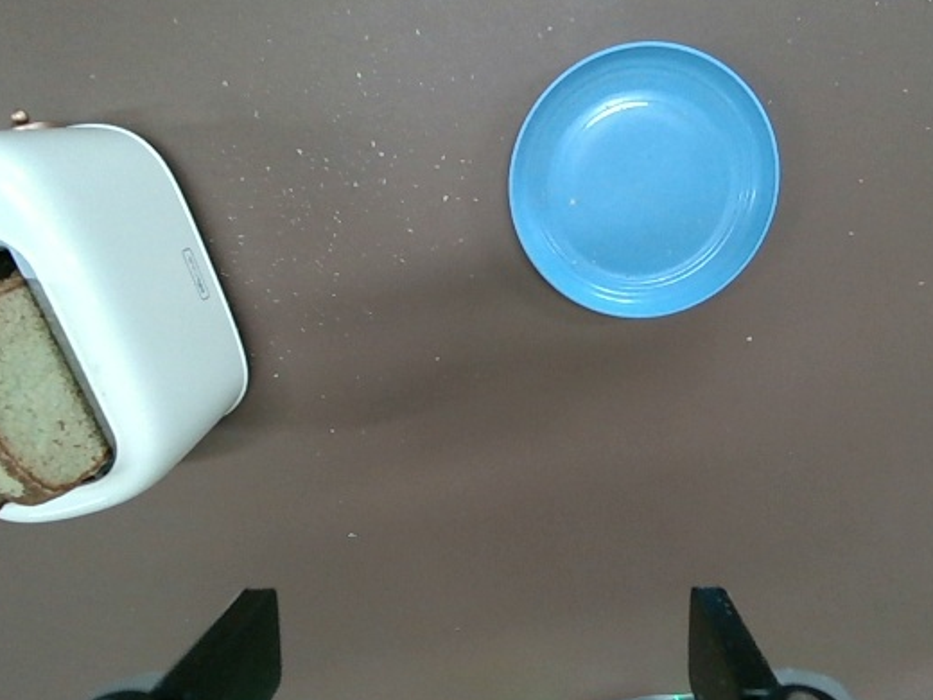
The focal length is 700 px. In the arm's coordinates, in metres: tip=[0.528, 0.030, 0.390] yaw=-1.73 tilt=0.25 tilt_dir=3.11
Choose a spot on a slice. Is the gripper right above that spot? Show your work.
Slice: pixel (26, 429)
Spot straight below the gripper: (499, 252)
Error right in the picture ≈ -0.236 m
Error up in the picture ≈ -0.036 m
Picture right, in the arm's axes = (cos(yaw), sin(yaw)) = (cos(-1.73), sin(-1.73)) = (-0.159, -0.987)
Picture up, in the arm's axes = (-sin(yaw), cos(yaw)) = (0.987, -0.159)
Move = error right · picture right + error up · picture up = -0.236 · (-0.159, -0.987) + (-0.036) · (0.987, -0.159) = (0.002, 0.239) m
Target = tip + move = (0.528, 0.030) + (0.002, 0.239) = (0.530, 0.269) m
Length of the move = √(0.002² + 0.239²) = 0.239 m
Lined up (within 0.02 m)? 0.239 ≥ 0.02, so no
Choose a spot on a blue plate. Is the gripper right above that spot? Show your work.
Blue plate: pixel (643, 166)
Spot straight below the gripper: (499, 252)
Error right in the picture ≈ 0.109 m
Error up in the picture ≈ 0.063 m
Picture right, in the arm's axes = (cos(yaw), sin(yaw)) = (cos(-1.73), sin(-1.73)) = (-0.159, -0.987)
Picture up, in the arm's axes = (-sin(yaw), cos(yaw)) = (0.987, -0.159)
Move = error right · picture right + error up · picture up = 0.109 · (-0.159, -0.987) + 0.063 · (0.987, -0.159) = (0.045, -0.118) m
Target = tip + move = (0.528, 0.030) + (0.045, -0.118) = (0.573, -0.088) m
Length of the move = √(0.045² + (-0.118)²) = 0.126 m
Lined up (within 0.02 m)? 0.126 ≥ 0.02, so no
